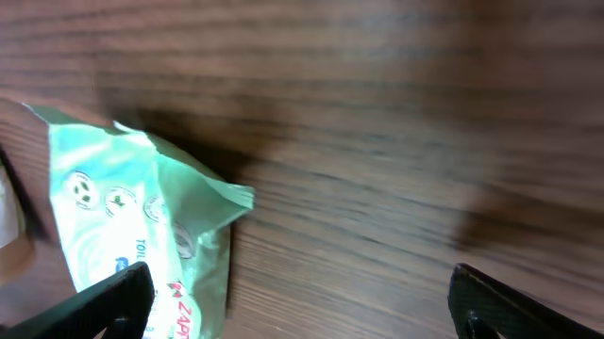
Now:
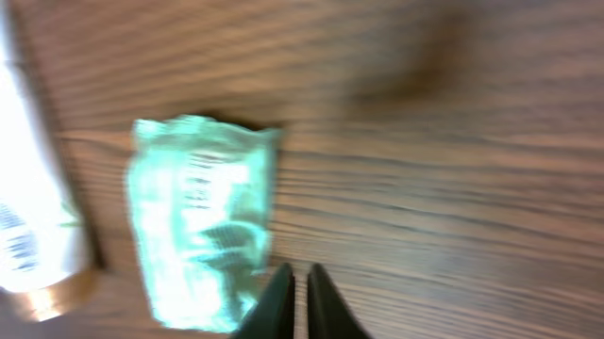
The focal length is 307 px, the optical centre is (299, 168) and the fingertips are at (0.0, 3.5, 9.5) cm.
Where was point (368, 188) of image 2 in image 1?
[339, 213]
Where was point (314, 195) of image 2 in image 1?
[277, 209]
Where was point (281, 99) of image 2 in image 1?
[241, 92]
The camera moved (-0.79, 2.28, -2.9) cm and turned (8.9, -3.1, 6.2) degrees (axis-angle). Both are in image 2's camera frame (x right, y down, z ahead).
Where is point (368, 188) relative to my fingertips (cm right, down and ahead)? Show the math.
Same point in image 1: (339, 213)
Lens distortion: small
Without the rotation = (339, 213) rotated by (-8.9, 3.1, -6.2) degrees = (365, 258)
Parallax in y = 258 - 188 = 70 px
Pixels from centre = 258 - 168 = 90 px
Depth = (focal length * move down - pixels from centre * move ahead) / parallax = (307 * 2.28 - 90 * (-2.9)) / 70 = (699.96 - (-261)) / 70 = 960.96 / 70 = 13.7 cm
Right of the camera = (x - centre x) * depth / focal length = (368 - 299) * 13.7 / 307 = 3.1 cm
Down from the camera = (y - centre y) * depth / focal length = (188 - 168) * 13.7 / 307 = 0.9 cm
From the fingertips = (right, down, depth) - fingertips = (3.1, 0.9, 13.7) - (0.0, 3.5, 9.5) = (3.1, -2.6, 4.2) cm
Between the fingers? no
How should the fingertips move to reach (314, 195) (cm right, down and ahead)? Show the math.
Same point in image 1: (277, 209)
Lens distortion: small
Without the rotation = (277, 209) rotated by (-8.9, 3.1, -6.2) degrees = (301, 260)
Parallax in y = 260 - 195 = 65 px
Pixels from centre = 260 - 168 = 92 px
Depth = (focal length * move down - pixels from centre * move ahead) / parallax = (307 * 2.28 - 92 * (-2.9)) / 65 = (699.96 - (-266.8)) / 65 = 966.76 / 65 = 14.9 cm
Right of the camera = (x - centre x) * depth / focal length = (314 - 299) * 14.9 / 307 = 0.7 cm
Down from the camera = (y - centre y) * depth / focal length = (195 - 168) * 14.9 / 307 = 1.3 cm
From the fingertips = (right, down, depth) - fingertips = (0.7, 1.3, 14.9) - (0.0, 3.5, 9.5) = (0.7, -2.2, 5.4) cm
Between the fingers? no
